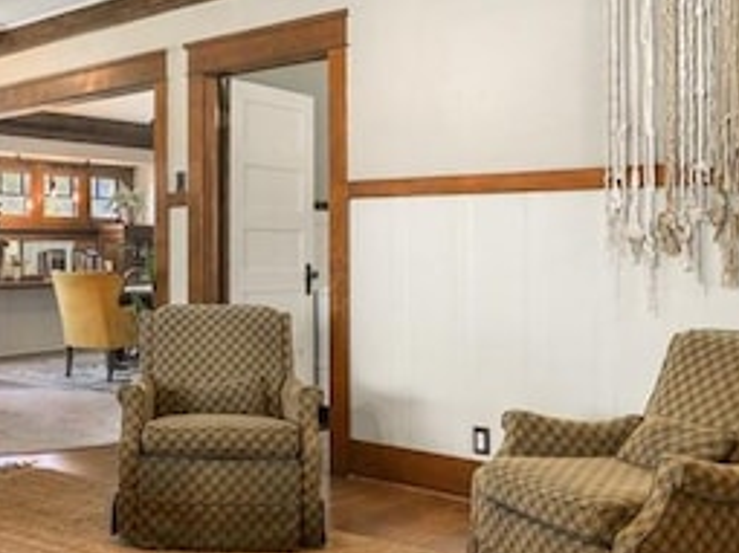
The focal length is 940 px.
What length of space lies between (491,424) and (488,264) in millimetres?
691

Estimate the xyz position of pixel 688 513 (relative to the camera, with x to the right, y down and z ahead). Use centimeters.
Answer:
(77, 60, 263)

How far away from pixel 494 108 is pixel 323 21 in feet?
3.47

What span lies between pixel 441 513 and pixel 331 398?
90 cm

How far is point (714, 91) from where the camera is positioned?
3.76 m

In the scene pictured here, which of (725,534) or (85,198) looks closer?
(725,534)

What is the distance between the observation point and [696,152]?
379 centimetres

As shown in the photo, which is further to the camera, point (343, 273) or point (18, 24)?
point (18, 24)

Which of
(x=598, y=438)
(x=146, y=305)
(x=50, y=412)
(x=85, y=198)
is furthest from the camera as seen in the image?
(x=85, y=198)

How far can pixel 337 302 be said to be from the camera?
4.77 m

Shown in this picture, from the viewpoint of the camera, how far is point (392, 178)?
15.0ft

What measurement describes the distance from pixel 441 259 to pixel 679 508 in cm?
198

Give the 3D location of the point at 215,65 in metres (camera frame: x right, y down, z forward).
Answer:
(-0.87, -1.19, 5.19)

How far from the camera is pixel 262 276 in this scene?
5.52 metres

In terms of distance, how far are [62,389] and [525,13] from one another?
476 cm

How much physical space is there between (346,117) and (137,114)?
206 inches

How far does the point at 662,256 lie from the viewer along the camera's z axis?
12.8 feet

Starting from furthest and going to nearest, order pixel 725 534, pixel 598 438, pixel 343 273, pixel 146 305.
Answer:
pixel 146 305, pixel 343 273, pixel 598 438, pixel 725 534

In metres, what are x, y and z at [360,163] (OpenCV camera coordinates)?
(-0.06, -0.55, 4.67)

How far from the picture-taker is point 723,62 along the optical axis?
3.73m

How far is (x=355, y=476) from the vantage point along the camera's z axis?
15.5ft

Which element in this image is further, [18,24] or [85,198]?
[85,198]

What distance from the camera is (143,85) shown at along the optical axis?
5579mm
